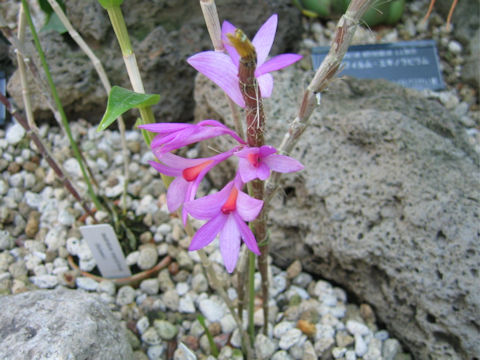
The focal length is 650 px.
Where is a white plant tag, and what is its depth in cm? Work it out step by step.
Location: (106, 250)
Opposite edges: (90, 225), (121, 276)
Span in the image = √((121 − 90)² + (276 − 225)²) = 60 px
Actual span ≈ 6.1 cm
Depth = focal length × actual span / span in the image = 650 × 6.1 / 60 = 66.1 cm
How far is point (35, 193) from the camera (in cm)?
81.9
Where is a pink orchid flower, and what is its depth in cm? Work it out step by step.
Location: (231, 62)
Opposite edges: (202, 73), (300, 55)
Span in the image = √((300 − 202)² + (73 − 55)²) = 100 px
Actual span ≈ 6.3 cm
Depth = focal length × actual span / span in the image = 650 × 6.3 / 100 = 41.0 cm
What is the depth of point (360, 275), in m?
0.67
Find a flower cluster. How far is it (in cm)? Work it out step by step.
Location: (249, 159)
Opposite edges: (205, 245), (233, 27)
Span in the image = √((233 − 205)² + (245 − 27)²) = 220 px
Actual span ≈ 14.4 cm
Depth = focal length × actual span / span in the image = 650 × 14.4 / 220 = 42.5 cm
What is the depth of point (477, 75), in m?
1.02
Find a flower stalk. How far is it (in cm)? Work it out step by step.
Location: (254, 140)
Opposite edges: (239, 29), (266, 332)
Span in the image = √((266 − 239)² + (332 − 29)²) = 304 px
Actual span ≈ 19.3 cm
Depth = focal length × actual span / span in the image = 650 × 19.3 / 304 = 41.3 cm
